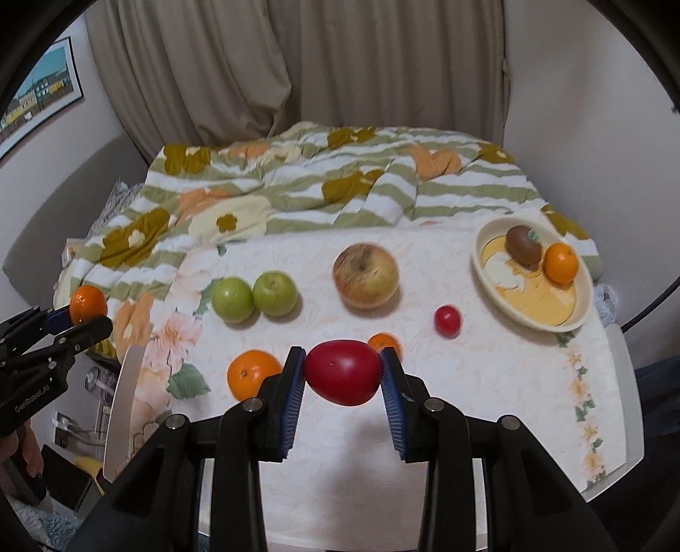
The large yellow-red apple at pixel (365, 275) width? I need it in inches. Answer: 3 in
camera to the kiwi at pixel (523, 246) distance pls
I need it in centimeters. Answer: 29 cm
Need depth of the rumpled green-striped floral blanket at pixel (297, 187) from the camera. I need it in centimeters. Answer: 80 cm
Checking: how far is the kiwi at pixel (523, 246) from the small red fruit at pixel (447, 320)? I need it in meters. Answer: 0.17 m
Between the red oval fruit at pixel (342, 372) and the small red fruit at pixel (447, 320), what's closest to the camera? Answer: The red oval fruit
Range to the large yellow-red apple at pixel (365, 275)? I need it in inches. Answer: 10 in
